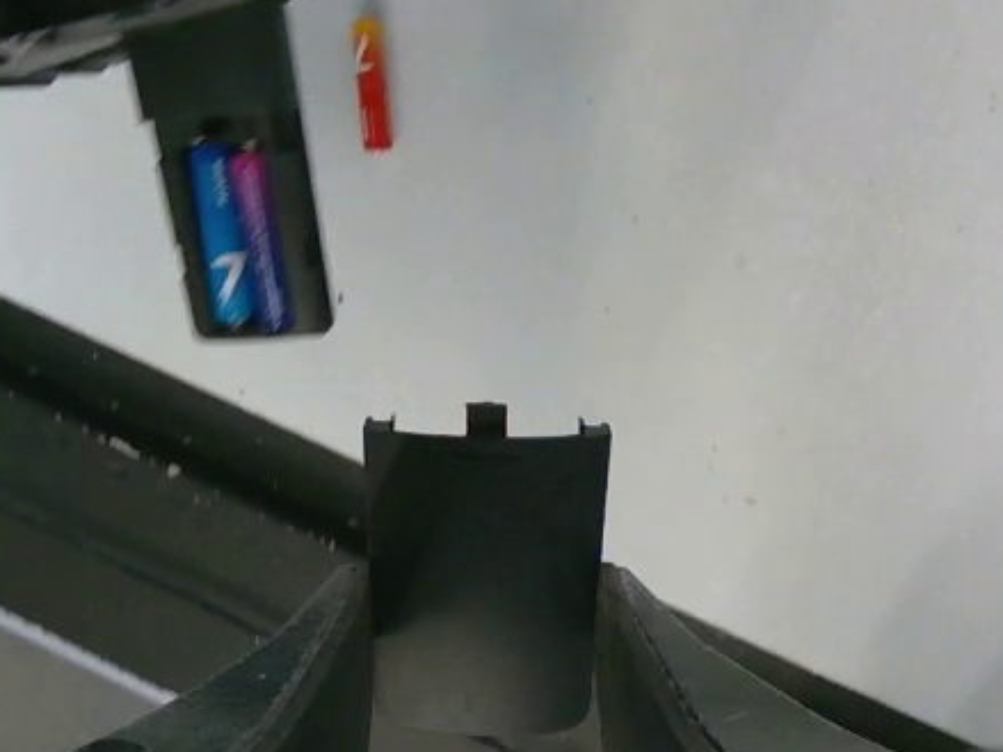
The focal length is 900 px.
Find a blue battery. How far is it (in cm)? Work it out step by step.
Position in the image: (218, 213)
Edges: (207, 139), (237, 324)
Apparent span = √((237 - 207)² + (324 - 139)²) = 187 px
Real span ≈ 4.5 cm
Distance = focal length · real span / apparent span = 900 · 4.5 / 187 = 21.7 cm
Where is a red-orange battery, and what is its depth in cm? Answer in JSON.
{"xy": [375, 110], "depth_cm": 31.1}
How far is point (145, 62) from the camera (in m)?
0.20
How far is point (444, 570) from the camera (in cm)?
14.3
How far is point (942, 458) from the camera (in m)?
0.32
